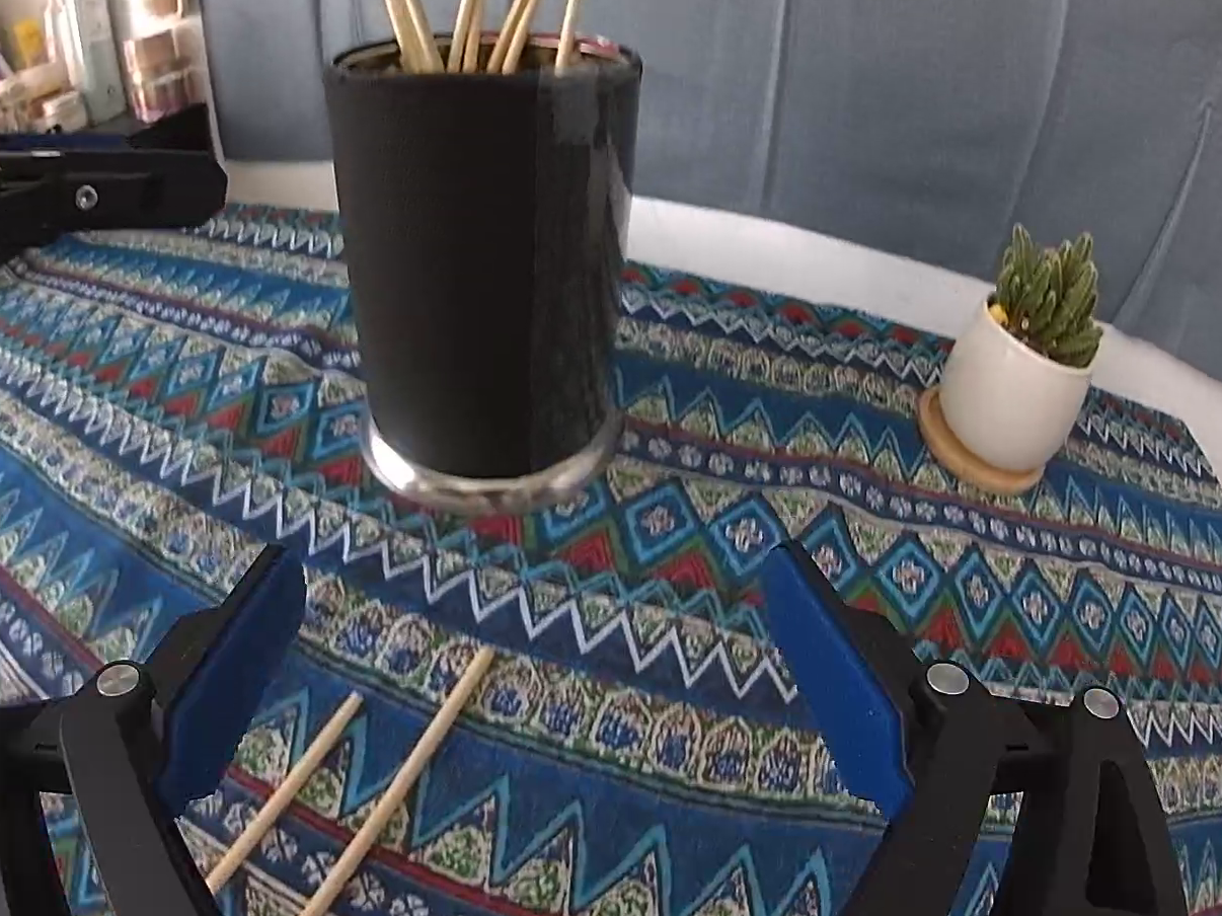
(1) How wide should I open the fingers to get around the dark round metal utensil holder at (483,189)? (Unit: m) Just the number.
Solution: 0.095
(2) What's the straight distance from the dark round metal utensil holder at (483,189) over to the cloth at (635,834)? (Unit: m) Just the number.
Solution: 0.192
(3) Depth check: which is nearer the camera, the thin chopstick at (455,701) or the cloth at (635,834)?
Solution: cloth
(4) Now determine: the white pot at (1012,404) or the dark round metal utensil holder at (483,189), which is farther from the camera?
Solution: white pot
